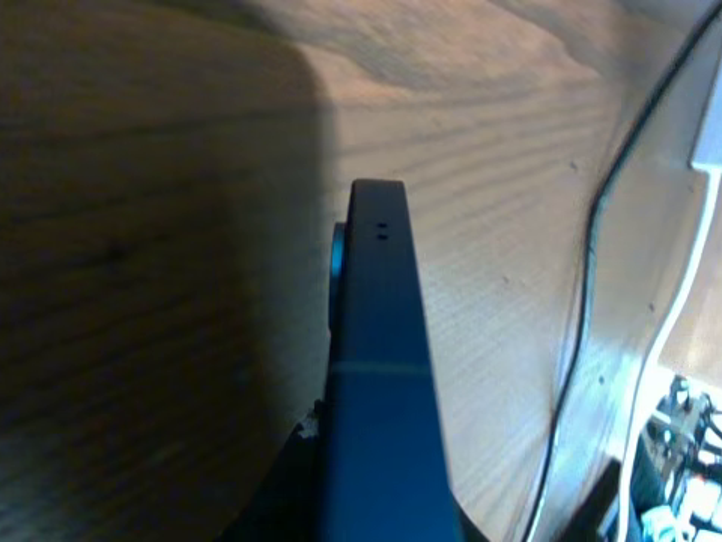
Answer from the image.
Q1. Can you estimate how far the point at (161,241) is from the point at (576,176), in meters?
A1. roughly 0.158 meters

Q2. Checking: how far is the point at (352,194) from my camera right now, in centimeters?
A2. About 8.6 centimeters from the camera.

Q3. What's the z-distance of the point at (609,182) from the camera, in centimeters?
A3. The depth is 20.7 centimeters.

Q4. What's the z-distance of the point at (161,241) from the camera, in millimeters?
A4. Estimated at 69 millimeters.

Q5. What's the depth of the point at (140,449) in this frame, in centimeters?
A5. Somewhere near 7.7 centimeters.

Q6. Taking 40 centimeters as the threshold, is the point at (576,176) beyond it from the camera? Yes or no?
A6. no

